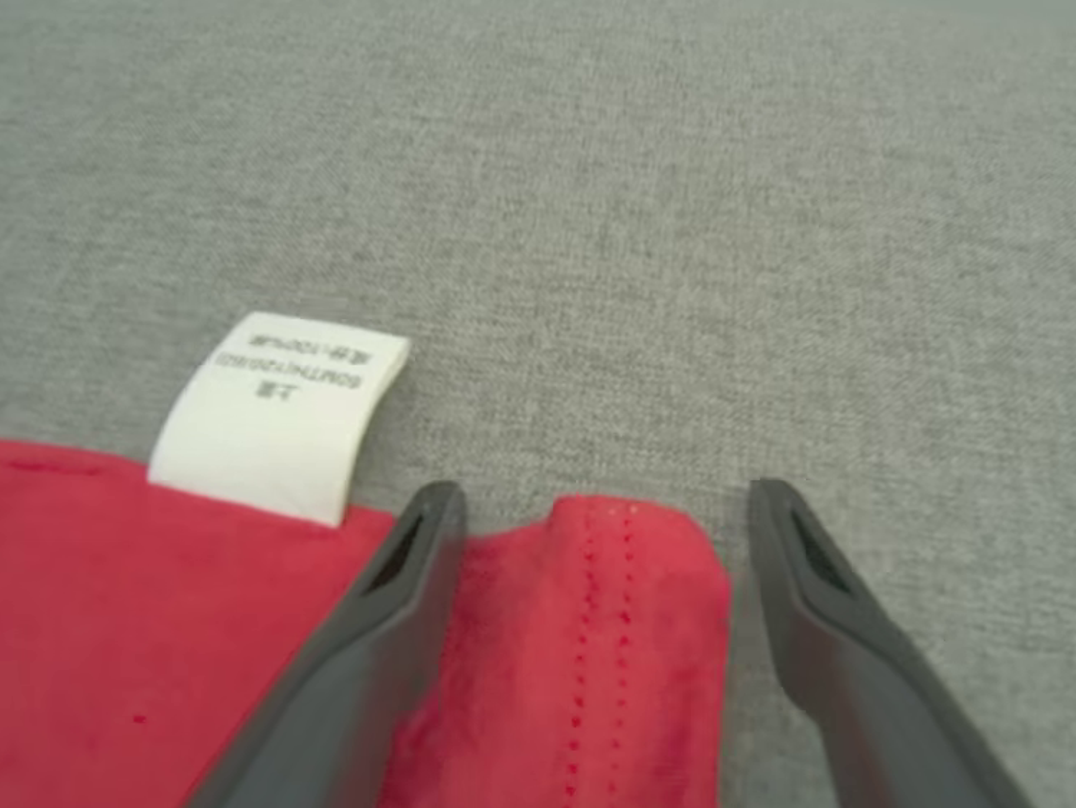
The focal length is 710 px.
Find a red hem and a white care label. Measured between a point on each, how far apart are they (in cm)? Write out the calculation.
Red hem: at (589, 676), depth ≈ 8.6 cm
White care label: at (280, 419), depth ≈ 9.7 cm
Gap across the image ≈ 5.3 cm
Depth gap = 9.7 - 8.6 = 1.1 cm
Distance = √(gap across the image² + depth gap²) = √(5.3² + 1.1²) = 5.4 cm
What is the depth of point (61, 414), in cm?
10.7
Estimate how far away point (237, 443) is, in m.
0.097
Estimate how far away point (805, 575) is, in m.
0.086
